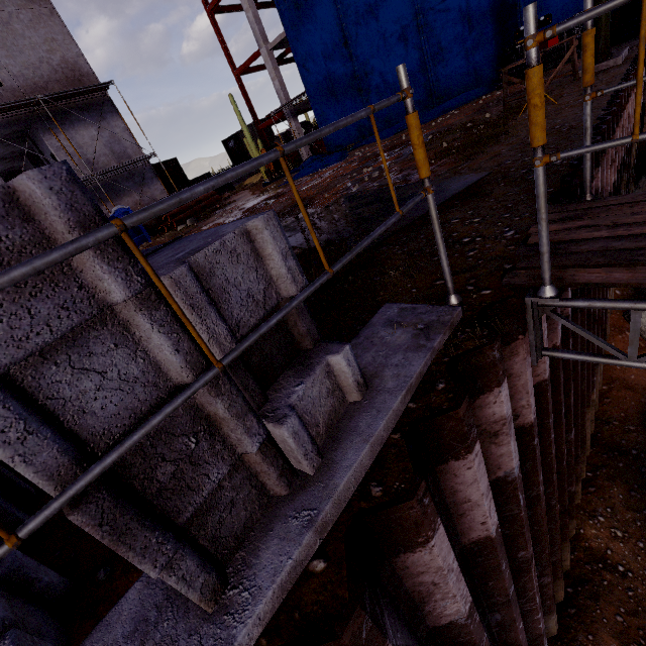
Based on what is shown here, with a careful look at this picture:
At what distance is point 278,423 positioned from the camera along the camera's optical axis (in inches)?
55.6

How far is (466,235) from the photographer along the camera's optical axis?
3.18 meters

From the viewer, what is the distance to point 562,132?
4.93 m

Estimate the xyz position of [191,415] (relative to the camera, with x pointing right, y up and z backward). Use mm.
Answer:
(-476, -333, -1166)

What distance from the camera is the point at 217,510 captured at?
128cm

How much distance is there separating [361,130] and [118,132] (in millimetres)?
15314

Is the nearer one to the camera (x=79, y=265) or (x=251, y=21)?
(x=79, y=265)

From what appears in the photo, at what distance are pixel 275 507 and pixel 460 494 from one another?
112 cm

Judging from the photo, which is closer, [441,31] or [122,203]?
[441,31]

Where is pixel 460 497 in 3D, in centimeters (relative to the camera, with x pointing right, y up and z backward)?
(81, -102, -190)

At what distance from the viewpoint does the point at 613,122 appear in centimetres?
483

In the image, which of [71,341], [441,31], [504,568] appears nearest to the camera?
[71,341]

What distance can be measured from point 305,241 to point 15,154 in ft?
95.8

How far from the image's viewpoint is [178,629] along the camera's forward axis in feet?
3.94

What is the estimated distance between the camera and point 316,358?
171 centimetres

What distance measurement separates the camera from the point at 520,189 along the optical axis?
3773 millimetres

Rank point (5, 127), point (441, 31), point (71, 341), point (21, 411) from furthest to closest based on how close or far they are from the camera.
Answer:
point (5, 127) > point (441, 31) > point (71, 341) > point (21, 411)

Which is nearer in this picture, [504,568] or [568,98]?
[504,568]

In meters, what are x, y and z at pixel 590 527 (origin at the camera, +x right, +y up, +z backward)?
(4.62, -3.52, -5.56)

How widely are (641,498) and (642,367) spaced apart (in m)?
5.94

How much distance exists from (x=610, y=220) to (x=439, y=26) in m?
18.3

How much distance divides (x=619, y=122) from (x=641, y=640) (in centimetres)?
793

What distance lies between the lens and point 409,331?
2.16 metres
